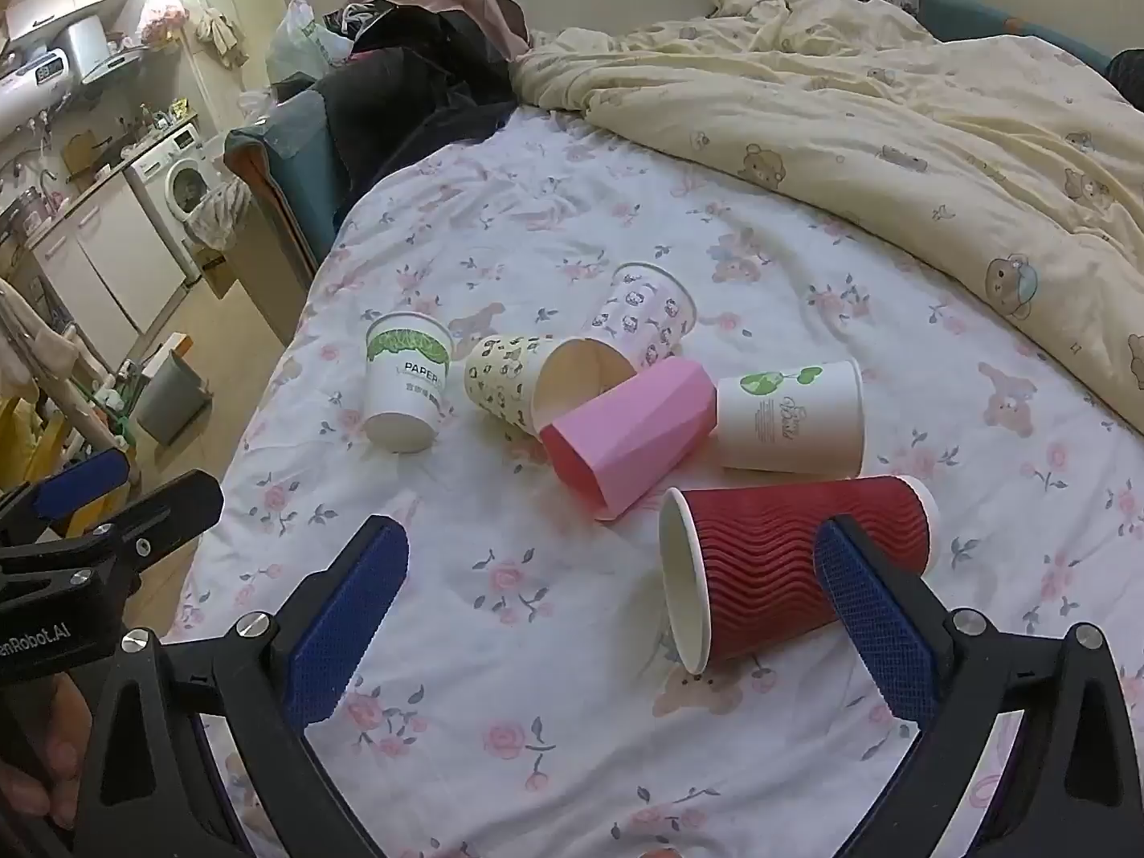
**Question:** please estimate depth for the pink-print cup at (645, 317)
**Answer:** Roughly 32 cm from the viewpoint.

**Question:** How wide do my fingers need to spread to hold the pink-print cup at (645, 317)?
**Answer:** Maybe 6 cm.

